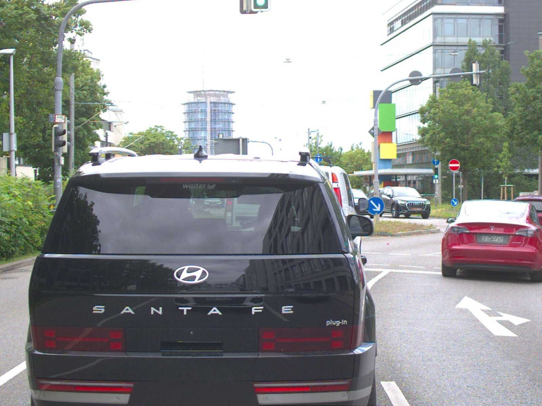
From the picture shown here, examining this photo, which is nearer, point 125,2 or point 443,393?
point 443,393

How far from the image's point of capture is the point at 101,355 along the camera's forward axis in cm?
550

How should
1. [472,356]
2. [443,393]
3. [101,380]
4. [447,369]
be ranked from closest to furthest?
[101,380] < [443,393] < [447,369] < [472,356]

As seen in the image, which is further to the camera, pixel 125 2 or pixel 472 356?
pixel 125 2

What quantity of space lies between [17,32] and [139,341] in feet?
136

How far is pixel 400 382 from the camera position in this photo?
360 inches

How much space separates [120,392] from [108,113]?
69.1 metres

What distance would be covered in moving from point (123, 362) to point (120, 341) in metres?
0.17

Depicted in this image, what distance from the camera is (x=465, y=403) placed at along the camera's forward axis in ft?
27.3

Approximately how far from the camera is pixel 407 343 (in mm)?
11448

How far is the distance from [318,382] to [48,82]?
58.5 meters

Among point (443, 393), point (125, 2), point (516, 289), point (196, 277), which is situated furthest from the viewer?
point (125, 2)

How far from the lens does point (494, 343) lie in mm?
11533

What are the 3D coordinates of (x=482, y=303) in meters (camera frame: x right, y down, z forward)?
(2.91, 1.38, 15.96)

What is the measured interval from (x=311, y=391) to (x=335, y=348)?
230mm

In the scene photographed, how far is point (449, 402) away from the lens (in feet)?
27.4

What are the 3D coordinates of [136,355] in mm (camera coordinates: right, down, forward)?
(-637, 715, 5494)

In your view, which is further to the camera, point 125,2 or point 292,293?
point 125,2

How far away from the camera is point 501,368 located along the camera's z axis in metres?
9.93

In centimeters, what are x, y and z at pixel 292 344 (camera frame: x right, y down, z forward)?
(10, 65, 540)

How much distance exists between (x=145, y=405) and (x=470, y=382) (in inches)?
181

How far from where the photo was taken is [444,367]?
392 inches

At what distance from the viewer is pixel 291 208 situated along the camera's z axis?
5431 millimetres
